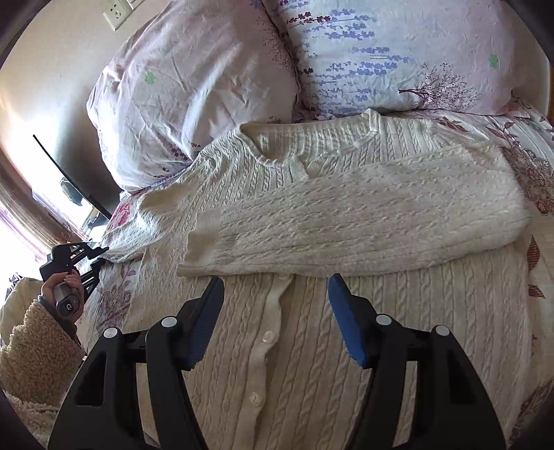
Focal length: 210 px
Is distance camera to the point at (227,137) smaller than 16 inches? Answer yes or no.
Yes.
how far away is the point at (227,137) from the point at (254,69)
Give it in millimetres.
110 millimetres.
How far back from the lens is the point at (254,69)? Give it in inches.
9.0 inches.
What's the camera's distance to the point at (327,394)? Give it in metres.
0.106 metres.
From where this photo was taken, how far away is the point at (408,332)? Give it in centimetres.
6.7 centimetres.
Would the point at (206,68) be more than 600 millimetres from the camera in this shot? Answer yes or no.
No.
